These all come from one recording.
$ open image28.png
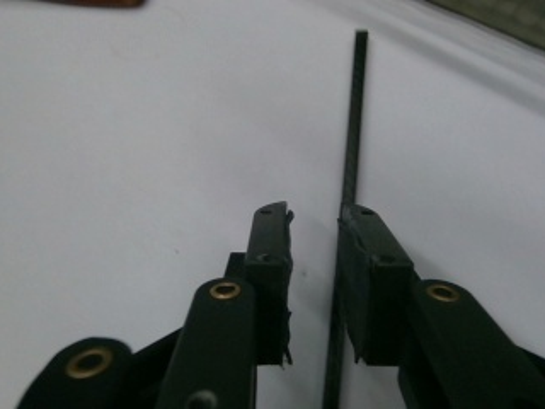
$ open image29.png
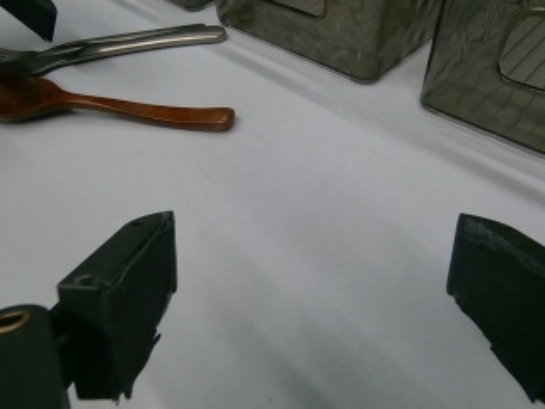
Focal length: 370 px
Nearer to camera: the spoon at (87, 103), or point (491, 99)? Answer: point (491, 99)
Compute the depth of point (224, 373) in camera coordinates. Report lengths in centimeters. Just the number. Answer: 12.6
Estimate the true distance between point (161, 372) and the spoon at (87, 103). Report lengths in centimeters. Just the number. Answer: 17.1
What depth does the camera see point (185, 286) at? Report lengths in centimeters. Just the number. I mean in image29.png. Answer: 15.0
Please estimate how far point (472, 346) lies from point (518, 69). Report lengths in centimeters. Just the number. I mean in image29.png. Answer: 17.7
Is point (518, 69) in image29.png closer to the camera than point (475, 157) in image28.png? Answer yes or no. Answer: No.
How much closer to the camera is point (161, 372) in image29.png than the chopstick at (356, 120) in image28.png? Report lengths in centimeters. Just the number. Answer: 2.2
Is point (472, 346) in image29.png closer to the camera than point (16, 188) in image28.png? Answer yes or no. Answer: Yes.
